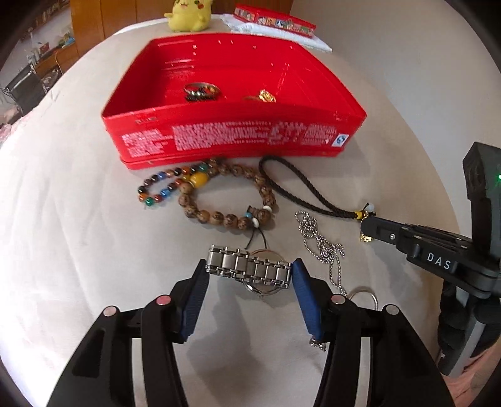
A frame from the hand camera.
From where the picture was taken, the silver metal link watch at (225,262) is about 11.0 cm away.
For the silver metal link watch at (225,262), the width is 1.9 cm.
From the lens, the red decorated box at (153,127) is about 12.3 cm away.
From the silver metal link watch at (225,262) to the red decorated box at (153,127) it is 11.2 cm.
